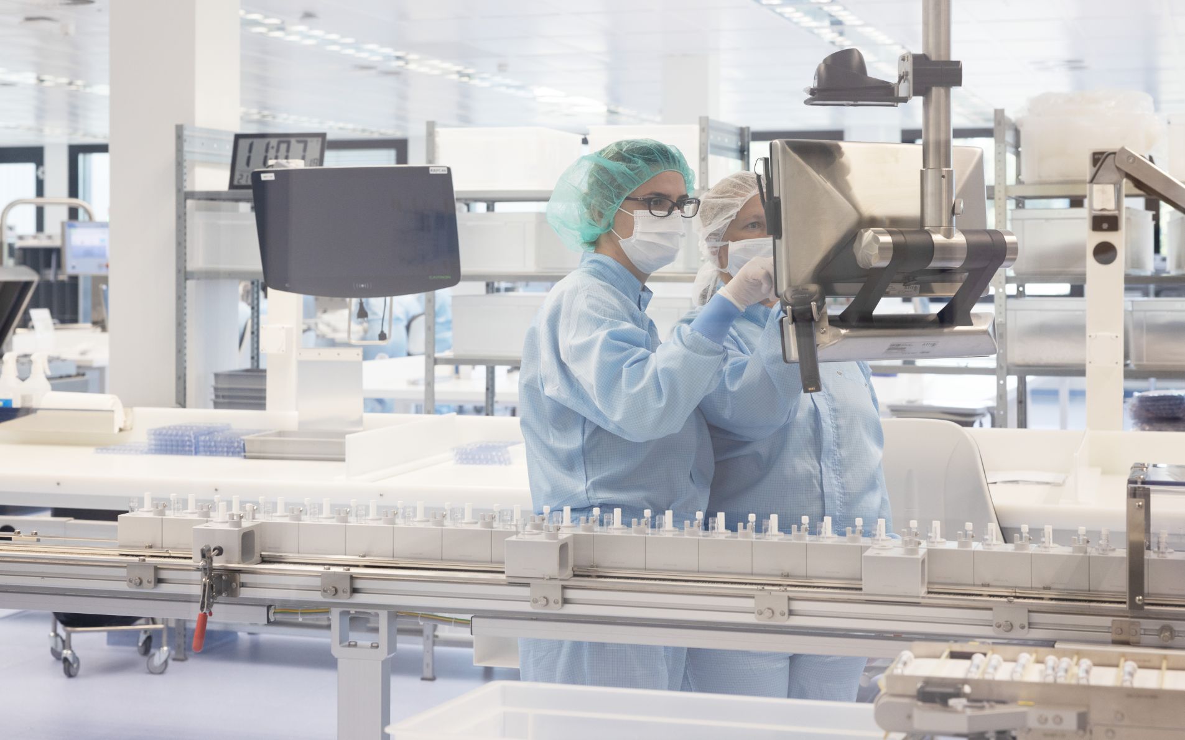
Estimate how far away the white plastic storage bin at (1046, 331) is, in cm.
437.1
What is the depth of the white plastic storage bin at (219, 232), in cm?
468.8
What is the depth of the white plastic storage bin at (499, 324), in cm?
467.2
